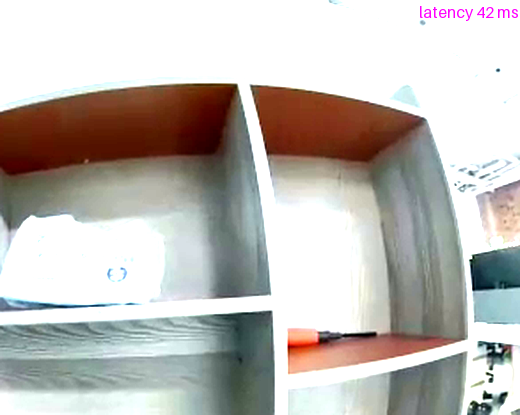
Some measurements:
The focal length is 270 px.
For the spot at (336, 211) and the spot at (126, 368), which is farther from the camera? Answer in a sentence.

The spot at (336, 211) sits farther back.

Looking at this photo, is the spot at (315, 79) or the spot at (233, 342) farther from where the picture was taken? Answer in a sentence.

The spot at (315, 79) is more distant.

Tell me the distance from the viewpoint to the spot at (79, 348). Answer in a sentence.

The depth is 23.4 cm.

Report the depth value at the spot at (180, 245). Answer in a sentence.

The camera is 32.8 cm from the spot at (180, 245).

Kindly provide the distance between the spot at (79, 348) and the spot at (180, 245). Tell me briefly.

Close to 18.4 cm.

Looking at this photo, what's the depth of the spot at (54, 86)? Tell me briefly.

35.8 cm from the camera.

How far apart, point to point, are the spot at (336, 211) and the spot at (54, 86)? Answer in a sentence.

My estimate is 47.5 cm.

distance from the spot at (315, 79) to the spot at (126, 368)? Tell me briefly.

~55.8 cm

